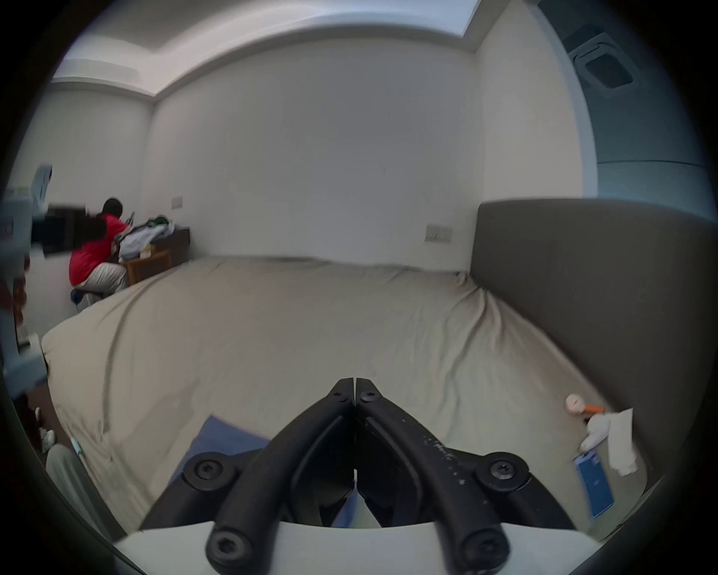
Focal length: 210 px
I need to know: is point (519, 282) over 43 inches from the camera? no
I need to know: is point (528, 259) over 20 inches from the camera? yes
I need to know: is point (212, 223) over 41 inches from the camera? yes
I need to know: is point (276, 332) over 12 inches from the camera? yes
